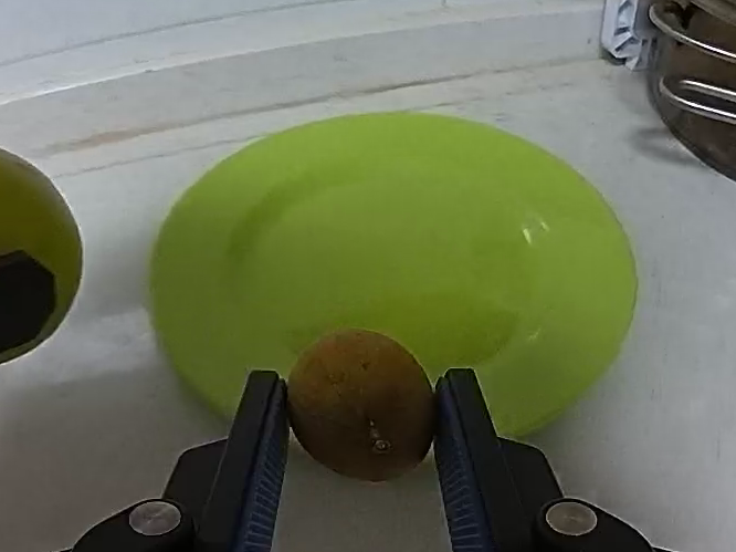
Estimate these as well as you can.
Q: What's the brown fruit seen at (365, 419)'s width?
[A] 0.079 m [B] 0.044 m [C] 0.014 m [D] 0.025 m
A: [D]
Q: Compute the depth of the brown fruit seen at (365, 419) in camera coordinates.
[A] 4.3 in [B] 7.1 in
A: [A]
